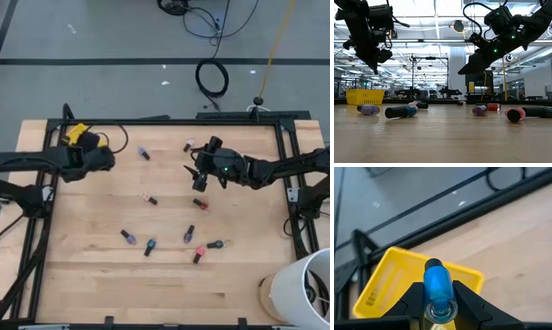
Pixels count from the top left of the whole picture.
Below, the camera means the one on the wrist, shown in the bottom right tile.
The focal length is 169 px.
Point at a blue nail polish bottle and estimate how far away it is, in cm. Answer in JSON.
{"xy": [439, 292], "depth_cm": 8.6}
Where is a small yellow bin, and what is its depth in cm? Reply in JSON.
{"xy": [392, 282], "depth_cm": 28.1}
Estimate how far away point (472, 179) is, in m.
1.57
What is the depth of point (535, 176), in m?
0.27
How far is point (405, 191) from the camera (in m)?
1.90
